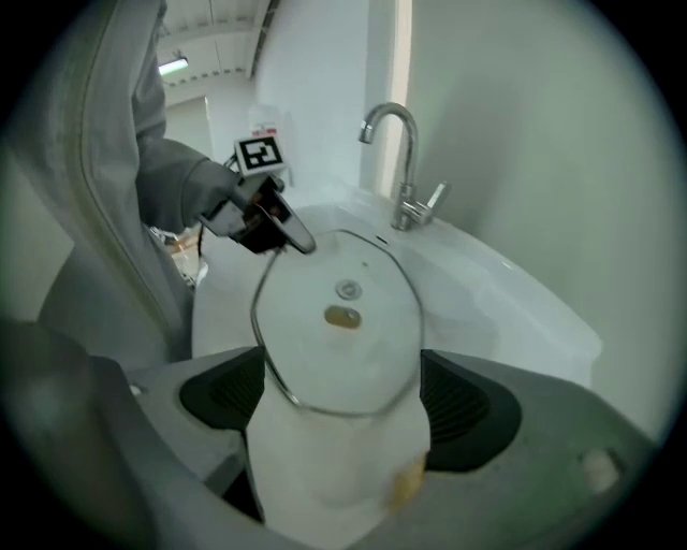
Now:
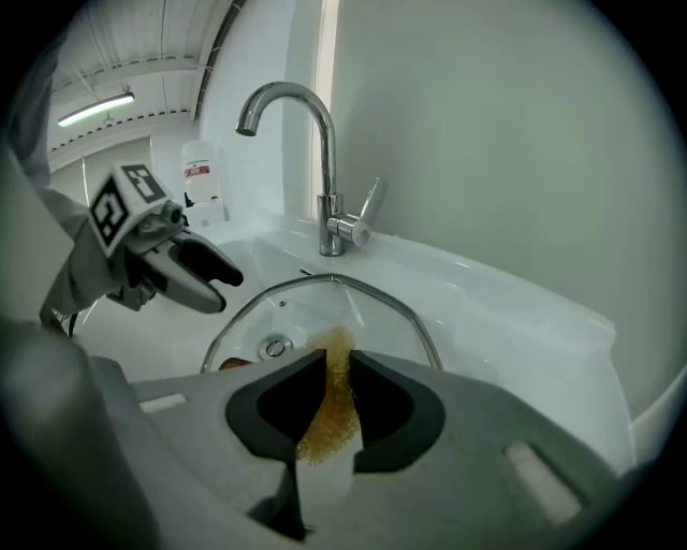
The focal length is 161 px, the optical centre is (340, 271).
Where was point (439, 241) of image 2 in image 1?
[485, 233]
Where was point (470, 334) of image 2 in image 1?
[484, 301]
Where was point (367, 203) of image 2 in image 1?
[435, 198]
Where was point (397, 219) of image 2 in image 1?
[454, 208]
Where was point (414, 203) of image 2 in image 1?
[471, 198]
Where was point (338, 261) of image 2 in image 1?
[404, 235]
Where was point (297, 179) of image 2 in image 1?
[372, 158]
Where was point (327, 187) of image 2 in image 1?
[406, 178]
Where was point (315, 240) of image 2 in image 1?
[388, 215]
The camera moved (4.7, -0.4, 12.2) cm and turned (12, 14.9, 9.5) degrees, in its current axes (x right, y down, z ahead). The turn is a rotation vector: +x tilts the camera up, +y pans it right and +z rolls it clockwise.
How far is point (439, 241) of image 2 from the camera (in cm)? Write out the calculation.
Match in image 1: (485, 233)
Lens distortion: too large to triangulate
Depth by eye ≈ 33.6 cm
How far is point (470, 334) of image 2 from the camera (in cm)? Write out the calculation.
Match in image 1: (484, 301)
Lens distortion: too large to triangulate
Depth by eye ≈ 14.7 cm
